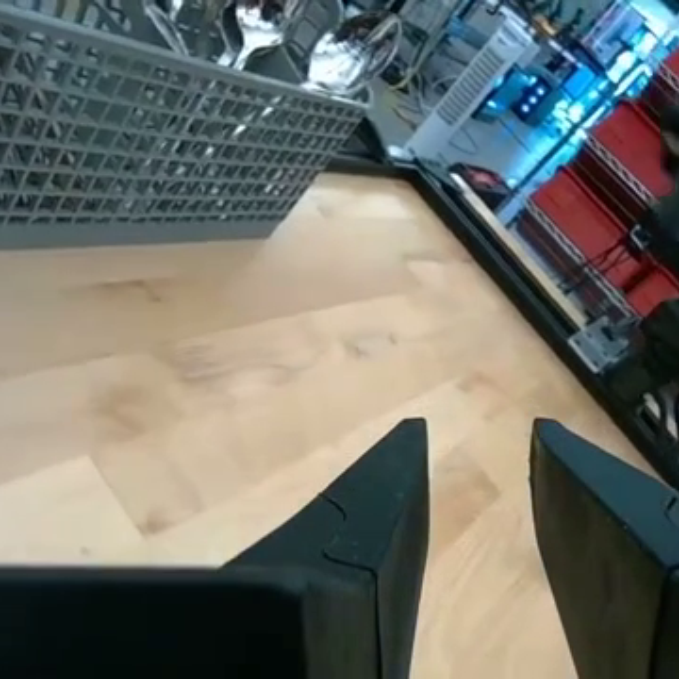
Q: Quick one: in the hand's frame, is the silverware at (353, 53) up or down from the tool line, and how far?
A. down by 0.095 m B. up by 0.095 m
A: B. up by 0.095 m
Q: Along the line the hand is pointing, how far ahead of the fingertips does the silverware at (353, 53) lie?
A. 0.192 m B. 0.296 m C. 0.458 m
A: B. 0.296 m
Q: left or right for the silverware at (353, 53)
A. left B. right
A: A. left
